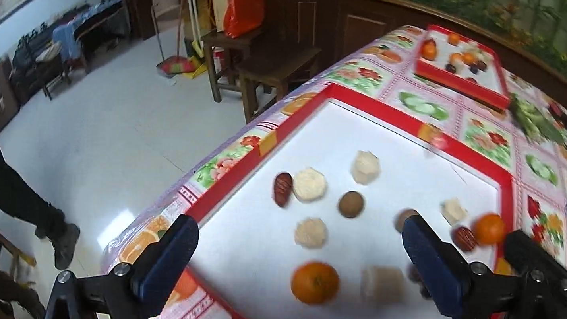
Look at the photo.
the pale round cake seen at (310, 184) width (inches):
1.2
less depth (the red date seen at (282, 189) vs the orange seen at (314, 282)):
orange
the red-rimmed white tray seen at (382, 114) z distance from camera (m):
0.285
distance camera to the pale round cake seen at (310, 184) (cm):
20.7
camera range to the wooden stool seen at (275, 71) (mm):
1036
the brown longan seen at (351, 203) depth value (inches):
7.6
